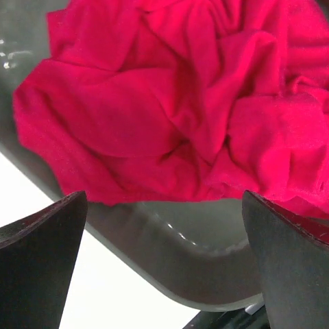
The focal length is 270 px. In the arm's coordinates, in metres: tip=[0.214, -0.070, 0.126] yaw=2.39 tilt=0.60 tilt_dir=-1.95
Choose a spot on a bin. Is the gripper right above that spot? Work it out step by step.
Bin: pixel (170, 240)
Going straight down, the gripper lands at: (190, 151)
Gap right in the picture ≈ -0.021 m
Gap up in the picture ≈ -0.102 m
Picture right, in the arm's axes = (cos(yaw), sin(yaw)) = (cos(2.39), sin(2.39)) = (-0.731, 0.683)
Picture up, in the arm's axes = (-sin(yaw), cos(yaw)) = (-0.683, -0.731)
Move = gap right · picture right + gap up · picture up = -0.021 · (-0.731, 0.683) + (-0.102) · (-0.683, -0.731) = (0.085, 0.060) m
New position = tip + move = (0.214, -0.070) + (0.085, 0.060) = (0.299, -0.010) m
Distance to move = √(0.085² + 0.060²) = 0.104 m
Lined up (within 0.02 m)? 0.104 ≥ 0.02, so no
